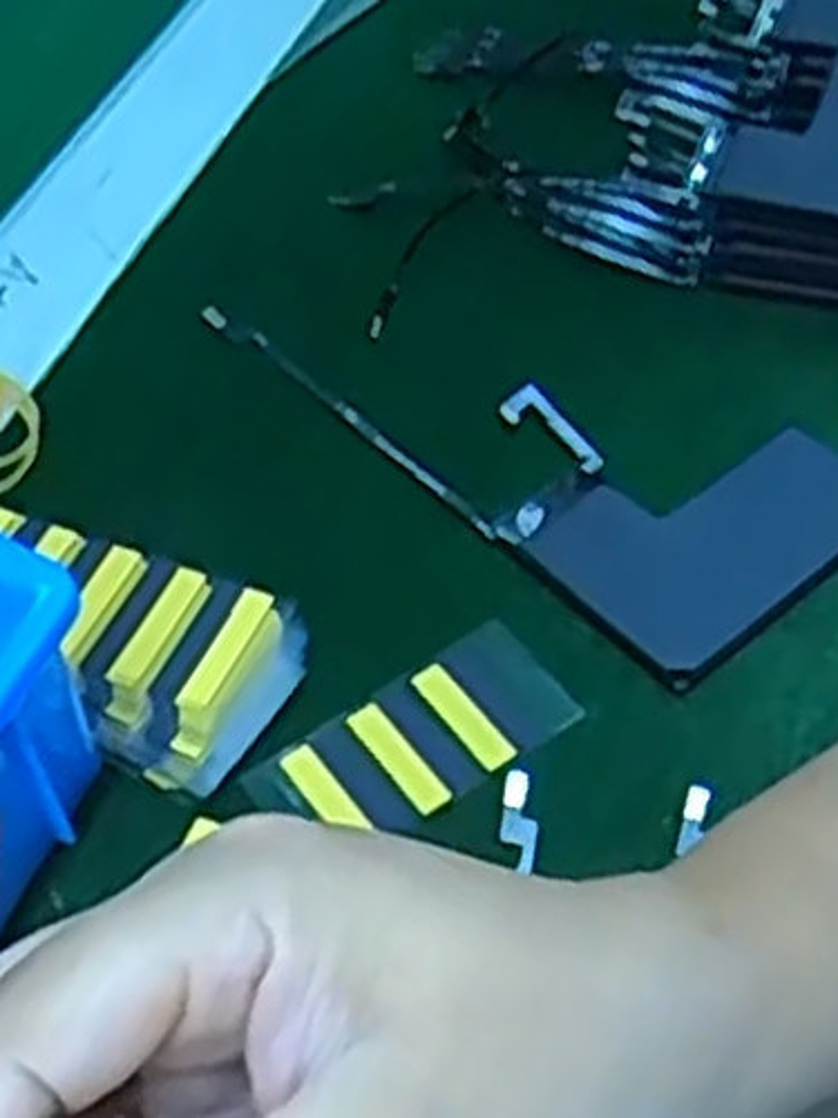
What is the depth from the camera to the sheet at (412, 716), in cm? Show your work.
Edges: (258, 806), (519, 641)
Real size parallel to the image plane ≈ 6.6 cm
Size in pixels = sqrt((519 - 258)^2 + (806 - 641)^2) = 309 px
Focal length ≈ 1560 px
Depth = focal length * real size / size in pixels = 1560 * 6.6 / 309 = 33.3 cm
